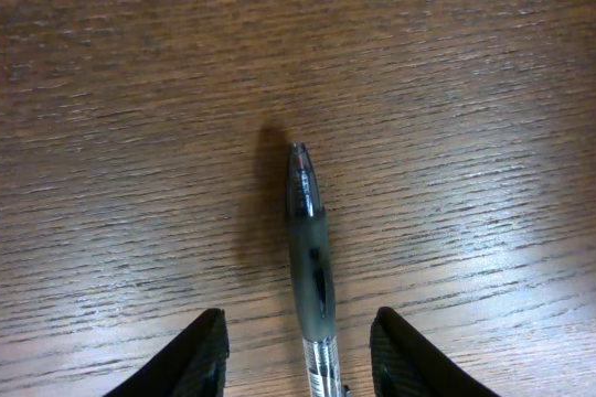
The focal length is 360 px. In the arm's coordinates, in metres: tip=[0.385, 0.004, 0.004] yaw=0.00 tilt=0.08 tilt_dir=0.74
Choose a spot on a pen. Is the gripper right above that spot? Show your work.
Pen: pixel (308, 243)
Going straight down, the gripper lands at: (299, 316)
Offset right in the image ≈ 0.003 m
Offset up in the image ≈ 0.023 m
Image right, in the arm's axes = (cos(yaw), sin(yaw)) = (cos(0.00), sin(0.00)) = (1.000, 0.000)
Image up, in the arm's axes = (-sin(yaw), cos(yaw)) = (0.000, 1.000)
Move = offset right · image right + offset up · image up = 0.003 · (1.000, 0.000) + 0.023 · (0.000, 1.000) = (0.003, 0.023) m
New position = tip + move = (0.385, 0.004) + (0.003, 0.023) = (0.388, 0.027) m
Distance to move = √(0.003² + 0.023²) = 0.023 m
Lined up (within 0.02 m)? 0.023 ≥ 0.02, so no
